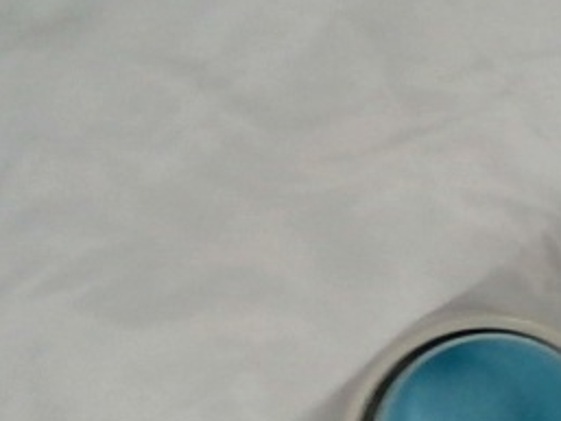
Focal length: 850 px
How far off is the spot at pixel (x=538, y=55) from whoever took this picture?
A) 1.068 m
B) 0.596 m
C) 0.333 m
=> C
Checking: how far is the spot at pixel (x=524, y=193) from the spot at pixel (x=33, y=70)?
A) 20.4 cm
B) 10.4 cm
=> A
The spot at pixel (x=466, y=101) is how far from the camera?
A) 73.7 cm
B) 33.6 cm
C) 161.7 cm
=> B
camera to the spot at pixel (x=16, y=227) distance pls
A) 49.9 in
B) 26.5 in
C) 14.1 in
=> C
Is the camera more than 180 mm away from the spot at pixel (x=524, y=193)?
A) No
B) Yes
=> B
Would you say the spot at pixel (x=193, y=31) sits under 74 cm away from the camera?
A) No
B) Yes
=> B
